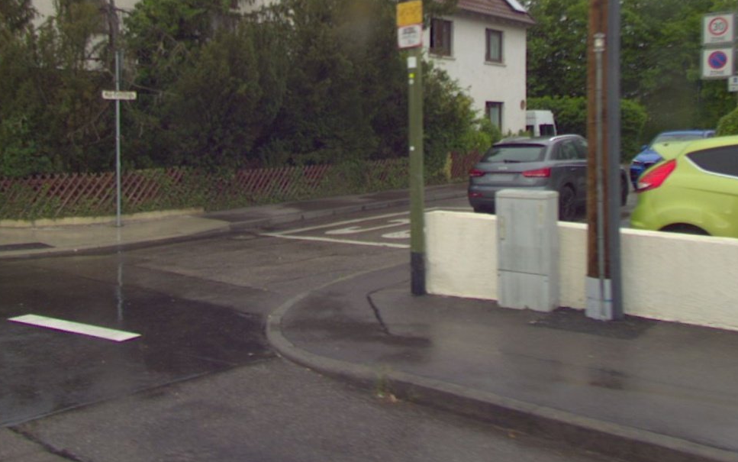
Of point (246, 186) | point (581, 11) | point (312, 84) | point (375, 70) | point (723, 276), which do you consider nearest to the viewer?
point (723, 276)

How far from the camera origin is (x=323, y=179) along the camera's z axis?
59.7 ft

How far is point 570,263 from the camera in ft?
21.0

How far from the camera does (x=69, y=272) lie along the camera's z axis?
13.7 m

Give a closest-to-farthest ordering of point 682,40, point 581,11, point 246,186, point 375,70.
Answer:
point 246,186 → point 375,70 → point 682,40 → point 581,11

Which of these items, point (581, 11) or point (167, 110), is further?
point (581, 11)

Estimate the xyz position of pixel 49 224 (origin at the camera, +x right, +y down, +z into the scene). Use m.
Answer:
(-5.86, -0.10, 13.56)

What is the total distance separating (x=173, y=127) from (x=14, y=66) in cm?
327

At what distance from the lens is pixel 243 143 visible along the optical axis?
15.7 m

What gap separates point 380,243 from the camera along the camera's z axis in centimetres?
1242

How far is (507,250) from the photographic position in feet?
21.3

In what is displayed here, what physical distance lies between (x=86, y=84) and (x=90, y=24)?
3.52 feet

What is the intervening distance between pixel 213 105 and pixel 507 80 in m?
19.5

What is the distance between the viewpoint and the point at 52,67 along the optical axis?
12715 millimetres

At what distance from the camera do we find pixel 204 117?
14.9m

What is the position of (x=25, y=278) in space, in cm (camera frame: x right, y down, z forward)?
(-627, 86, 1354)

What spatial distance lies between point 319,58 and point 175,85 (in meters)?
3.39

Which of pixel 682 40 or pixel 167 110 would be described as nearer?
pixel 167 110

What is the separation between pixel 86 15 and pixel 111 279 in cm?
479

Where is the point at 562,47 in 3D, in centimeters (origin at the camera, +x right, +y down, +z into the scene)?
(1058, -989, 4249)

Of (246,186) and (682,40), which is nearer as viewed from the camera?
(246,186)

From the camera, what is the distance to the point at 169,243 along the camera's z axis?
48.4 feet

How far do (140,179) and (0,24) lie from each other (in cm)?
375
